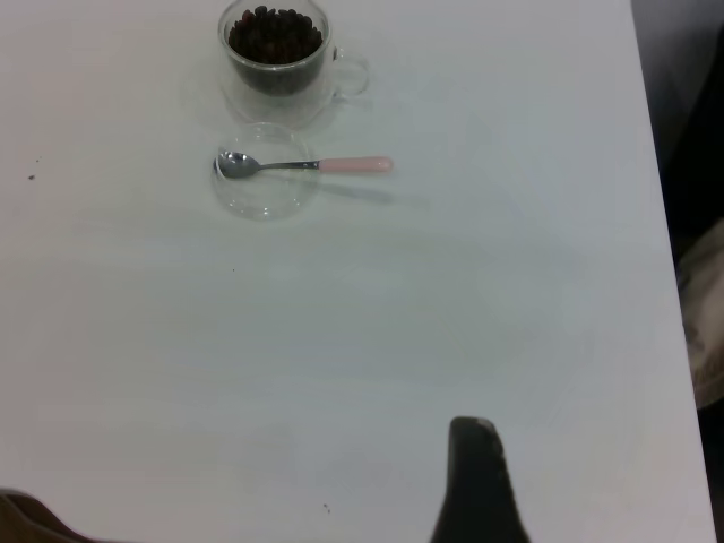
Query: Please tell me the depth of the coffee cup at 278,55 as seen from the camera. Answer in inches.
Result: I'd say 21.4 inches.
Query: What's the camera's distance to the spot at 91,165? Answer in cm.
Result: Maybe 56.4 centimetres.
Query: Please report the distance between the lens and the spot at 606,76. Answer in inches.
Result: It's roughly 25.0 inches from the lens.
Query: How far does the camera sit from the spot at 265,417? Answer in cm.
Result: 46.8 centimetres from the camera.
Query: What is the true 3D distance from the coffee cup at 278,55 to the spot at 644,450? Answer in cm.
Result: Close to 39.5 centimetres.
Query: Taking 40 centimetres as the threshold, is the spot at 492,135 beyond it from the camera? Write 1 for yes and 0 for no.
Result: 1
